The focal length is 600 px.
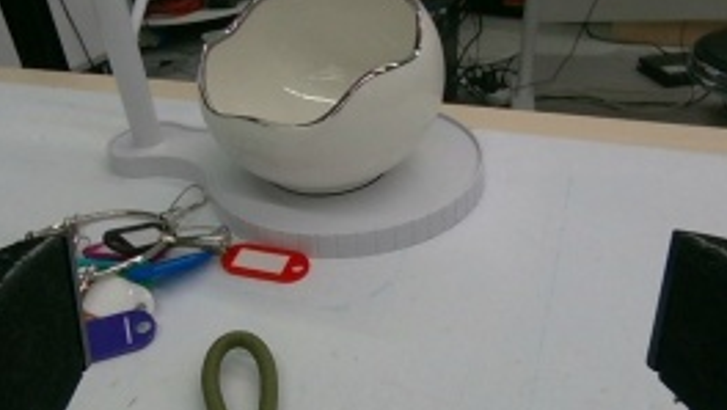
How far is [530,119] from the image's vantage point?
0.467 m

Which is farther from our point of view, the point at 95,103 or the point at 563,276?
the point at 95,103

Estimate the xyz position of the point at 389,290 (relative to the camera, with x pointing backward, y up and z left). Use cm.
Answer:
(-28.7, -4.1, -1.2)

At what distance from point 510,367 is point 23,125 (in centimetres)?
44.3

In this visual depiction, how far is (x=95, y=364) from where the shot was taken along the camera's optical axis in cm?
25.2

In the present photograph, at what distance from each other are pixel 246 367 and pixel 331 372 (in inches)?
1.45

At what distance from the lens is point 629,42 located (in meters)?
2.361

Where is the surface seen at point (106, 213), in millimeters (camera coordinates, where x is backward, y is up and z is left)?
(-353, -5, 158)

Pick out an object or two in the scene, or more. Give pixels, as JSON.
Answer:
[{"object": "egg-shaped white bowl", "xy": [326, 89]}]

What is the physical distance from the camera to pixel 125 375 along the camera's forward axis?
246 millimetres

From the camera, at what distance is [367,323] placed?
269 mm

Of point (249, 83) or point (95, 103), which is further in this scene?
point (95, 103)

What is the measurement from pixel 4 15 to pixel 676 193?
1.493 metres

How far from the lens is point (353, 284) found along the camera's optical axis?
0.955 feet

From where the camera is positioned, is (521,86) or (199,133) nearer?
(199,133)

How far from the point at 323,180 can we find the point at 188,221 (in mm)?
93

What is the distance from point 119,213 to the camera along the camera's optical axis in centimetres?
35.4

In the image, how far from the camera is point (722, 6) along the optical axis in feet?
5.562
